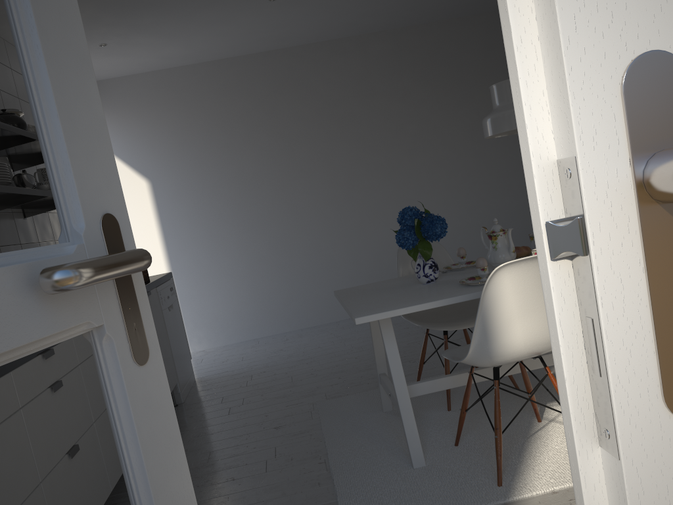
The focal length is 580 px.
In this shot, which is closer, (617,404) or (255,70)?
(617,404)

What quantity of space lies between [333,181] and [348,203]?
25 cm

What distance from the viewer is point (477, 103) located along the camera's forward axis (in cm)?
553

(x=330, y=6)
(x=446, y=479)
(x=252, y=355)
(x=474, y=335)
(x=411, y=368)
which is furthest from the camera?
(x=252, y=355)

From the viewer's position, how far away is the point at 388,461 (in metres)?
2.43

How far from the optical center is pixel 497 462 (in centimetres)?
207

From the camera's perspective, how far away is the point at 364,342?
180 inches

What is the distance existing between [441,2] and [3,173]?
3.78m

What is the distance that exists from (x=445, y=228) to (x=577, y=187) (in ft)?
7.26

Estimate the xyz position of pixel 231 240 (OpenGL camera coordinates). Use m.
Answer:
(-0.98, 0.33, -5.43)

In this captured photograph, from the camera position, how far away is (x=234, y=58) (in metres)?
5.27

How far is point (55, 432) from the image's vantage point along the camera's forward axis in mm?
1930

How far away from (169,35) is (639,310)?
4.67 meters

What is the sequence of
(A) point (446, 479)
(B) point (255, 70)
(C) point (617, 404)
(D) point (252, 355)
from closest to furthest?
1. (C) point (617, 404)
2. (A) point (446, 479)
3. (D) point (252, 355)
4. (B) point (255, 70)

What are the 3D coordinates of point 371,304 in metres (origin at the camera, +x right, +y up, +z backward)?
(0.14, -0.12, -2.38)

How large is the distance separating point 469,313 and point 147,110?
3665 millimetres

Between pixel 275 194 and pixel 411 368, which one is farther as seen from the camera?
pixel 275 194

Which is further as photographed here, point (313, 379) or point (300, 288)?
point (300, 288)

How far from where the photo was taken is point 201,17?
414 cm

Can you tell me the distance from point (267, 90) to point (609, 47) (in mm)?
5294

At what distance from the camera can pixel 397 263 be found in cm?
317

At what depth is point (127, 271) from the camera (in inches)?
29.1

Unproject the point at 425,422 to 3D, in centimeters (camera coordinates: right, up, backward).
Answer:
(42, -69, -275)
